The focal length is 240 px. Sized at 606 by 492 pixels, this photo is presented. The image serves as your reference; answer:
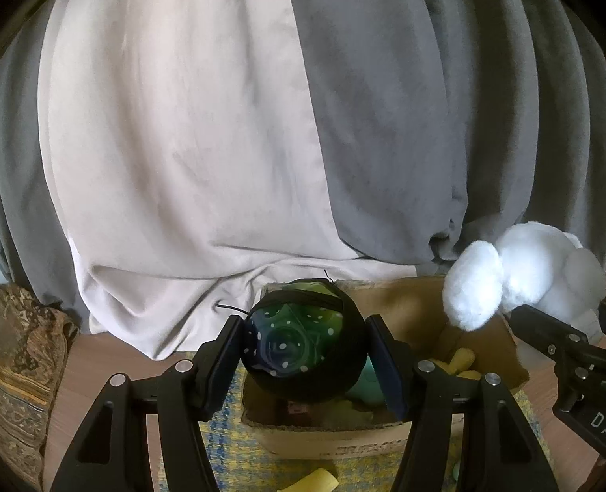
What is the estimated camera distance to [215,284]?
1.226ft

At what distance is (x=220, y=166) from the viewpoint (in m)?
0.262

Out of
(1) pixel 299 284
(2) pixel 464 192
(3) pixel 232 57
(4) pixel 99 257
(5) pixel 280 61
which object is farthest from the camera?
(2) pixel 464 192

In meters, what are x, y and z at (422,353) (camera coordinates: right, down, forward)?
(0.176, 0.156, 0.301)

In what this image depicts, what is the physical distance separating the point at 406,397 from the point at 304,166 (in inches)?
12.93

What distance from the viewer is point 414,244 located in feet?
1.178

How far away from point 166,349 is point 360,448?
31.9 cm

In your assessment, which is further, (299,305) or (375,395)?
(375,395)

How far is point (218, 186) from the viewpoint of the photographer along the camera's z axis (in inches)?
11.00

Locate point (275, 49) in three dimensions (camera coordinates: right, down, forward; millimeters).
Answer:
(-38, -263, 244)

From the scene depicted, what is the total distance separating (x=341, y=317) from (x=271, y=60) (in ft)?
1.052

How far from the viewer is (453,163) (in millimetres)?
287

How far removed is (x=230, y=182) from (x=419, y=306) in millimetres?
266

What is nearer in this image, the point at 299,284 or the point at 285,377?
the point at 285,377

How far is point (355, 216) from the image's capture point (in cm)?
38.4

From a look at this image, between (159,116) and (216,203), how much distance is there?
141 mm

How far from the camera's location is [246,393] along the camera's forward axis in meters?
0.141

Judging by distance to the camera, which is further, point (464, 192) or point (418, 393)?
point (464, 192)

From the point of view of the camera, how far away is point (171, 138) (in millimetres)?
250

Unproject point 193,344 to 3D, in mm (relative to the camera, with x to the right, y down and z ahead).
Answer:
(-174, 154, 336)

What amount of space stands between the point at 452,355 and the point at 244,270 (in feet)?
1.092

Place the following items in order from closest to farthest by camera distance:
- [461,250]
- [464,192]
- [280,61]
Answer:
[280,61] < [464,192] < [461,250]

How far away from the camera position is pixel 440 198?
0.961 ft
